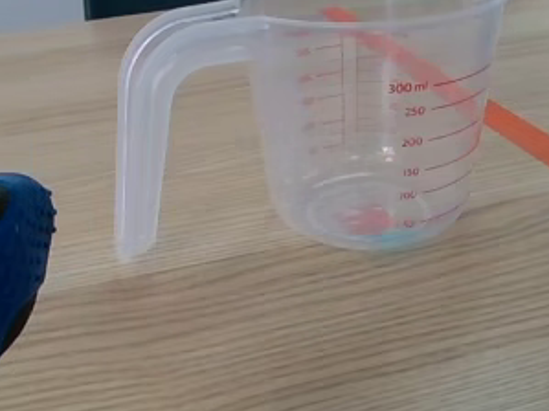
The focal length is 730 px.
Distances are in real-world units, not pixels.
| spatial distance point (111, 255) to point (120, 217) | 2.8 centimetres |
| spatial distance point (134, 322) to point (379, 226) | 9.1 centimetres |
| spatial distance point (500, 65) to point (526, 290) | 23.3 centimetres |
| point (500, 65) camera depth | 43.6 centimetres |
| depth at point (111, 255) | 27.3 centimetres |
| camera range to point (379, 226) | 25.6 centimetres |
